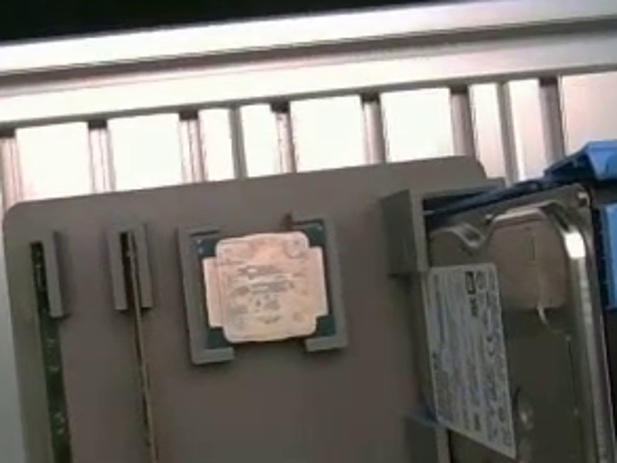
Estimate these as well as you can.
nearer item, the spot at pixel (81,17) vs the hard drive seen at (538,381):
hard drive seen at (538,381)
the spot at pixel (203,45) depth from viewpoint (cm):
36
depth diff the spot at pixel (9,19) - the spot at pixel (209,283) (cm):
83
distance from camera to the spot at pixel (451,15) (cm):
38
the spot at pixel (11,318) observed depth (cm):
34
